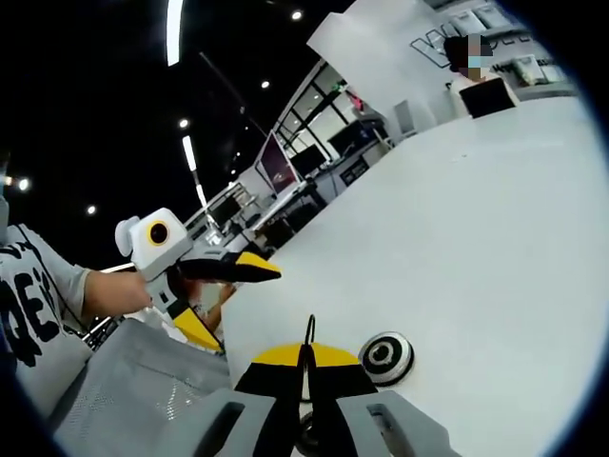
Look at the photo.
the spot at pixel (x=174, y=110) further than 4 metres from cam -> no
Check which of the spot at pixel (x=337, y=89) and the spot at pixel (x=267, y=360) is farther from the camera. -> Looks like the spot at pixel (x=337, y=89).
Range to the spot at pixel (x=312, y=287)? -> Somewhere near 0.315 metres.
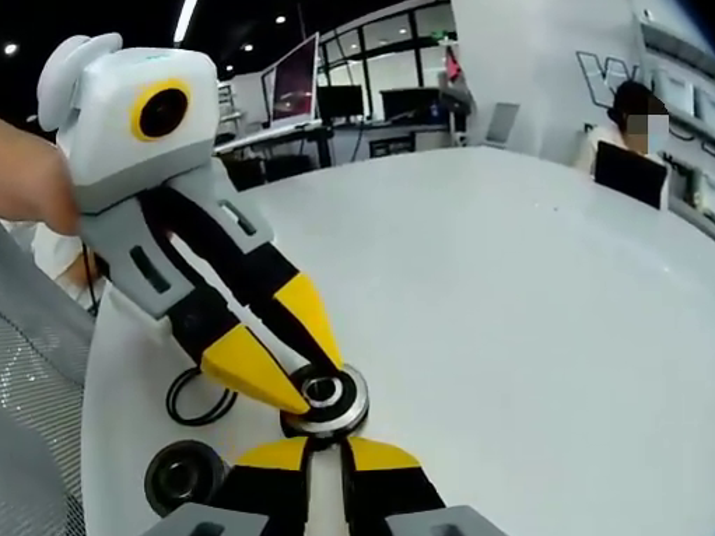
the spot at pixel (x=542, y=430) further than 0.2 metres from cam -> no
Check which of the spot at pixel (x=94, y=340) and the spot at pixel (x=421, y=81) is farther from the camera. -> Looks like the spot at pixel (x=421, y=81).
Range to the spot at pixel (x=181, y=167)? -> Somewhere near 0.106 metres.
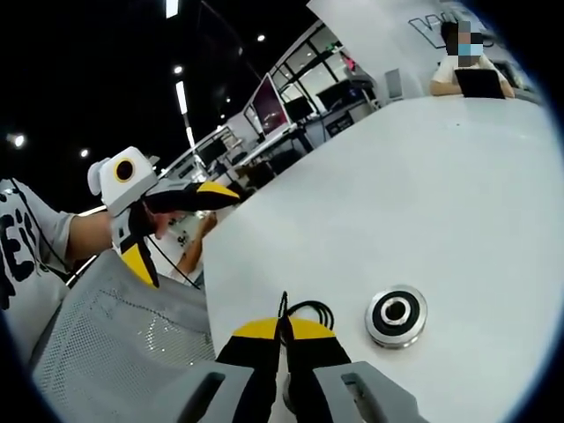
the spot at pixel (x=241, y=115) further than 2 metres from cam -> yes
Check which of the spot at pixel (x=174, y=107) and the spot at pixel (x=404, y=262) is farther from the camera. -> Looks like the spot at pixel (x=174, y=107).
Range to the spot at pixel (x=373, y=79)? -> Somewhere near 1.531 metres.
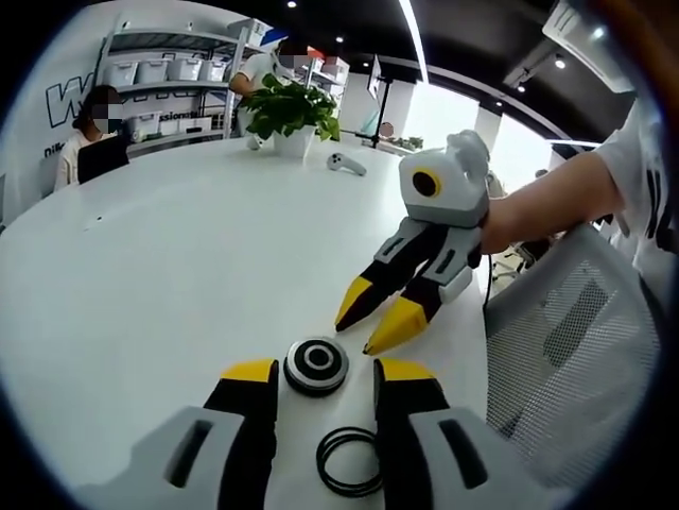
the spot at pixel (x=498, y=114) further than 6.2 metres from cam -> no
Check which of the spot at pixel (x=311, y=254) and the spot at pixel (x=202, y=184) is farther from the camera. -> Looks like the spot at pixel (x=202, y=184).
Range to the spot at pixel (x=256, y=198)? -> Somewhere near 0.386 metres.
